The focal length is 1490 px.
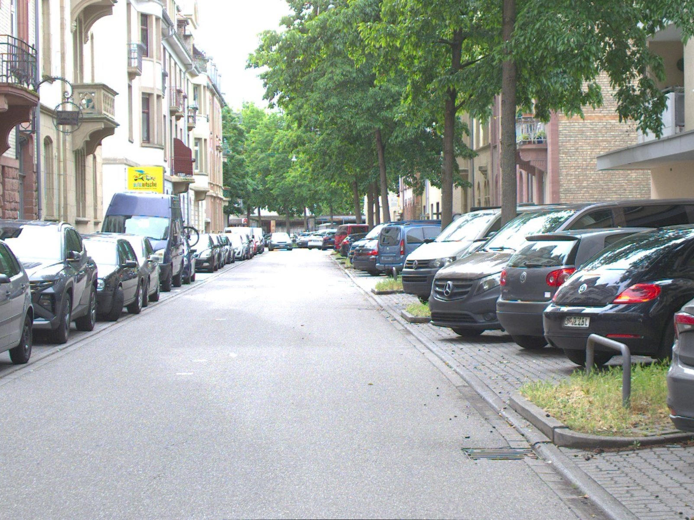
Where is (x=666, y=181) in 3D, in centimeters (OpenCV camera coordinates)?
(878, -214, 4085)

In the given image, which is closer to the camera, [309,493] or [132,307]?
[309,493]

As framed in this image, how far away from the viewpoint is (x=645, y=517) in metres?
8.06

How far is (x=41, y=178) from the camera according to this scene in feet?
119

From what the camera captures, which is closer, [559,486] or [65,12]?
[559,486]

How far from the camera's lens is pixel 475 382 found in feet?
49.1

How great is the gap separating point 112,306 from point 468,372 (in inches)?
407

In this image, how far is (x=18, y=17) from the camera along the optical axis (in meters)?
33.2

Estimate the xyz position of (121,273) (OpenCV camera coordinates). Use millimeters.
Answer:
(-3847, 222, 25364)

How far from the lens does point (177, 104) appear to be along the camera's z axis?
236ft

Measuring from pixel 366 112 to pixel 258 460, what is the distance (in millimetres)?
53094

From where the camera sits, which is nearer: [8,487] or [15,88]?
[8,487]

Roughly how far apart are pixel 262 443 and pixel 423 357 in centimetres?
738

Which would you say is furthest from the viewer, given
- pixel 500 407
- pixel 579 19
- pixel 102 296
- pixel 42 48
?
pixel 42 48

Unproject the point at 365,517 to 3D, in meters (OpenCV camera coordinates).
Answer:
(0.10, 1.37, 7.98)

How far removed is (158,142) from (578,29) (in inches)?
1503

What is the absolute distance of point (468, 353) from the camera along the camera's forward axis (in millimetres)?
18398

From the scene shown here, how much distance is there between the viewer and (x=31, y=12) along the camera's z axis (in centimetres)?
3472

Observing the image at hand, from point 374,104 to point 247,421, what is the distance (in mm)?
51457

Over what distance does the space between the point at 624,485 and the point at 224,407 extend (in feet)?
15.5

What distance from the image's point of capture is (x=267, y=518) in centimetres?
791

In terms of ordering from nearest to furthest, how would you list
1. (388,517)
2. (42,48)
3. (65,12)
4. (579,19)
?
(388,517)
(579,19)
(42,48)
(65,12)

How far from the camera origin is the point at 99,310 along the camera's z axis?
2259 centimetres
